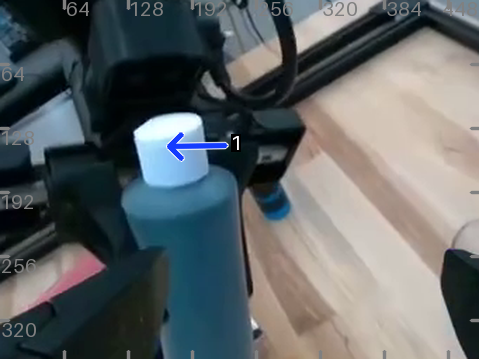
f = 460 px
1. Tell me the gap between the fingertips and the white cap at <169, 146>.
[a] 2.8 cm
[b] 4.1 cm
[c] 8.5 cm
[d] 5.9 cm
c
